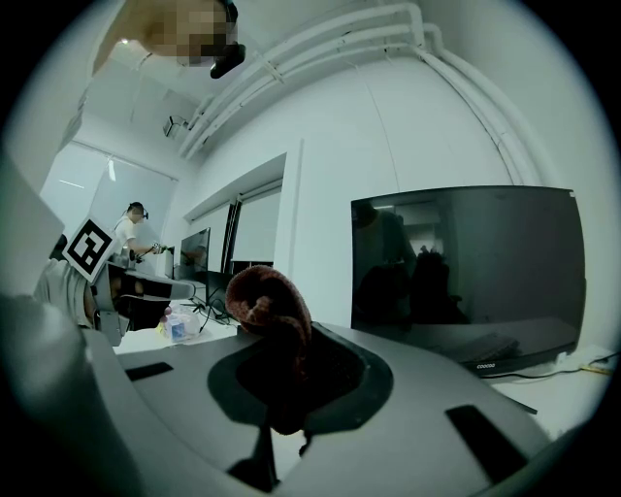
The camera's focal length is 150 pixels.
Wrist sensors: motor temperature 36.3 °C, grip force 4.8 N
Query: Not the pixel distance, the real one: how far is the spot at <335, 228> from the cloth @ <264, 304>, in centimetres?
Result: approx 55.4 cm
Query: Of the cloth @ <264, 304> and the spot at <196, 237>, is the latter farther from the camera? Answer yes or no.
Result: yes
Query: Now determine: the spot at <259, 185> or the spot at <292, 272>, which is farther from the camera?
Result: The spot at <259, 185>, I'd say.
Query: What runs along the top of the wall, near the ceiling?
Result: White pipes
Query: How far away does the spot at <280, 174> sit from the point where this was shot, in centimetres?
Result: That's 102.6 cm.
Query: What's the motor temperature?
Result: The motor temperature is 36.3 °C.
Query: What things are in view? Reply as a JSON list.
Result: ["monitor", "reddish-brown cloth", "black and white square marker", "pipes", "people", "window", "table", "cable"]
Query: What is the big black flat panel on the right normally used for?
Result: Displaying images or video
